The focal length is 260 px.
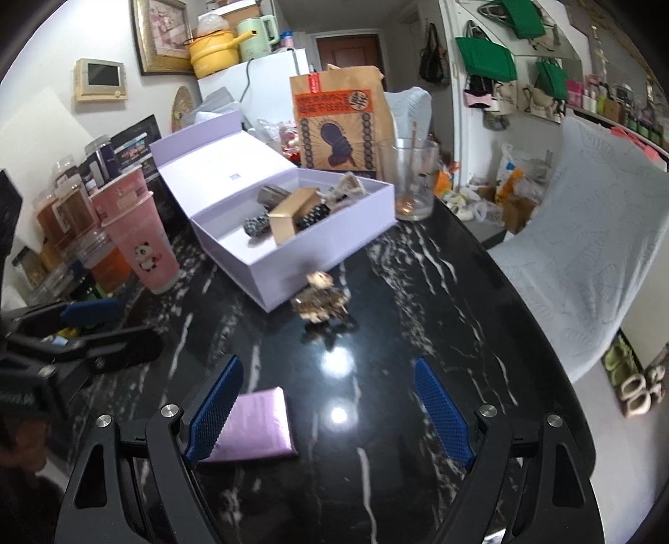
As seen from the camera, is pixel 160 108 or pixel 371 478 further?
pixel 160 108

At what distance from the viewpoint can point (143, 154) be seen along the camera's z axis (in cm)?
39.0

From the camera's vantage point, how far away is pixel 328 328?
9.06 inches

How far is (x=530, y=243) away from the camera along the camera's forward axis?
581mm

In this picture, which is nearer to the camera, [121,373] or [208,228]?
[121,373]

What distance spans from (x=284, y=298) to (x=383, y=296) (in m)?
0.101

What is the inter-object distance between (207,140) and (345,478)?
2.061 ft

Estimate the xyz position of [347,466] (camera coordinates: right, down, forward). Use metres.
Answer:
(0.012, 0.118, 0.138)

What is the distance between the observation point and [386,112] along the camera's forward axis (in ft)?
1.122

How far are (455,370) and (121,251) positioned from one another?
0.402 metres

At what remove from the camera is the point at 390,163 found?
30.0 centimetres

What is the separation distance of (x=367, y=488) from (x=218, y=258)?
31.2cm

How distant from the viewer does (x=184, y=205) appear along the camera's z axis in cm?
36.7

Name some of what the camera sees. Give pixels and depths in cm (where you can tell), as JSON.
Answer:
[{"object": "pale cover", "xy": [585, 234]}, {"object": "open lilac box", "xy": [310, 260], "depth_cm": 26.9}, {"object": "small beige figurine", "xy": [320, 303], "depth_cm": 22.5}, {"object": "flat lilac packet", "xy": [257, 424], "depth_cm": 15.3}, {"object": "gold carton", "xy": [288, 219], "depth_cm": 31.2}, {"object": "pink panda cup", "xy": [142, 236], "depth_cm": 26.1}]

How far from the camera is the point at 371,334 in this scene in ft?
0.713

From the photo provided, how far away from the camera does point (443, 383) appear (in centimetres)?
8.7

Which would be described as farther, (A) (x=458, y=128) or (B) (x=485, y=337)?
(A) (x=458, y=128)

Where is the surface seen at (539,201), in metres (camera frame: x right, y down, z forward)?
(1.412, -0.569, 1.238)
